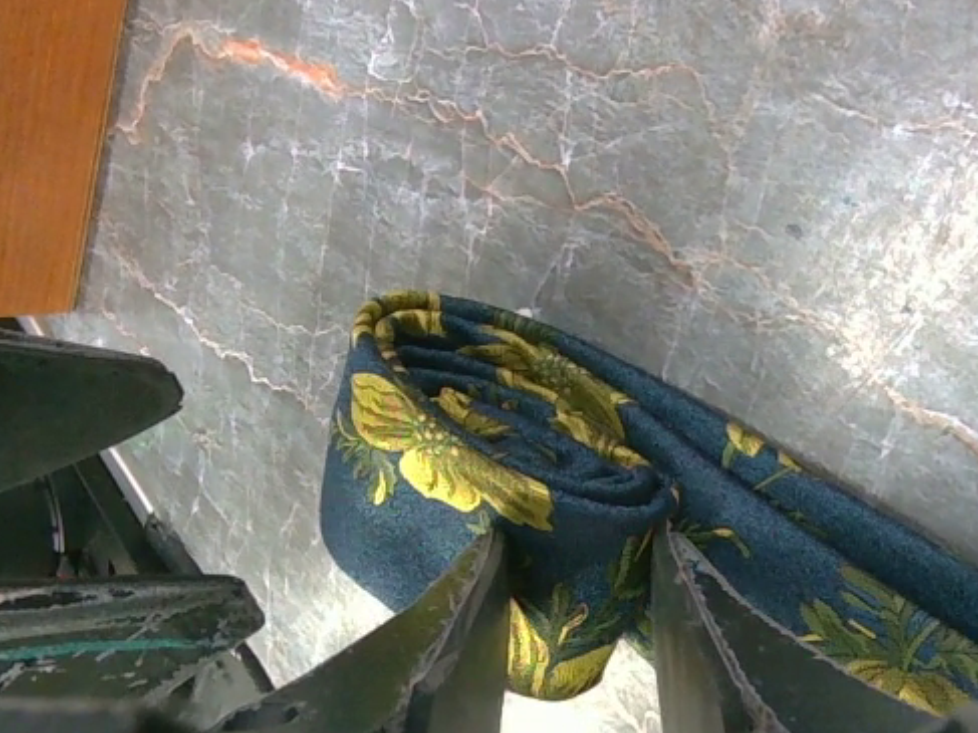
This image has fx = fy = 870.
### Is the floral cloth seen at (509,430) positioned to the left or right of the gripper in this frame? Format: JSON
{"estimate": "left"}

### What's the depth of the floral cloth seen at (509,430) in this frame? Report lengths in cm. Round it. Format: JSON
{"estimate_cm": 15}

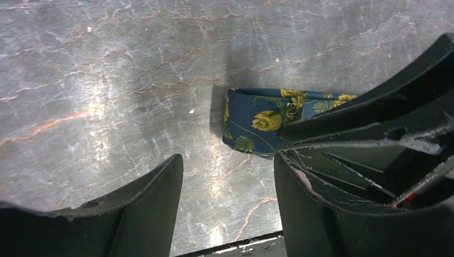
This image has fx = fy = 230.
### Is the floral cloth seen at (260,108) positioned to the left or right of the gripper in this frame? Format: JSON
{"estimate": "right"}

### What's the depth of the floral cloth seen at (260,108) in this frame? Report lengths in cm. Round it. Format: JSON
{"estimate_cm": 21}

